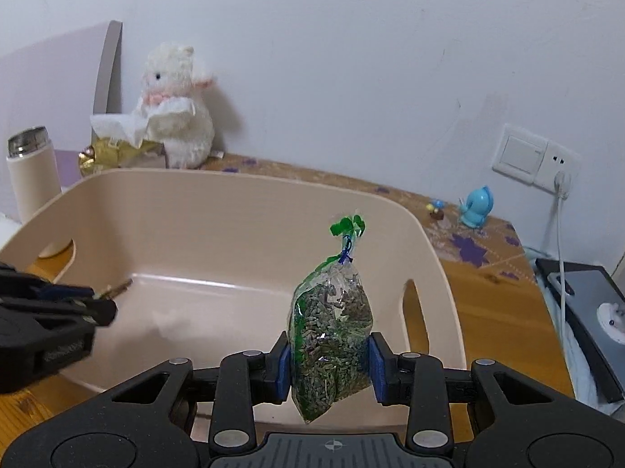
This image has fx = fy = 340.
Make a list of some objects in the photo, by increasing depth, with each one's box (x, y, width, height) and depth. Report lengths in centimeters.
1. white plush toy: [91, 43, 123, 126], 45.4 cm
2. white wall socket: [533, 141, 48, 53], 49.5 cm
3. white charging cable: [554, 171, 17, 167], 49.8 cm
4. blue toy figurine: [460, 186, 34, 43], 50.3 cm

